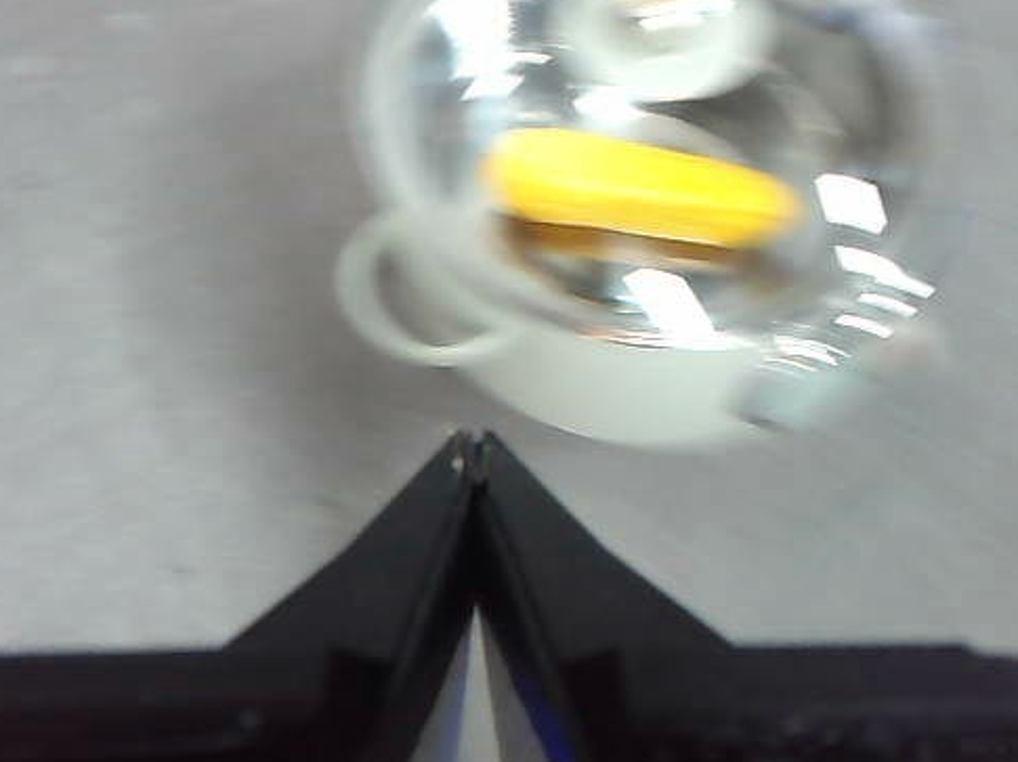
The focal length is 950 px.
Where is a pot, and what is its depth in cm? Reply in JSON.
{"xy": [626, 376], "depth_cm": 36.3}
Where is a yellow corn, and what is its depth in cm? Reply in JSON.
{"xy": [645, 187], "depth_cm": 41.8}
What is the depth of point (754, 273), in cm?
43.7
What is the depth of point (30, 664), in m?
0.057
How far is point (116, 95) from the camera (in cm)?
58.0
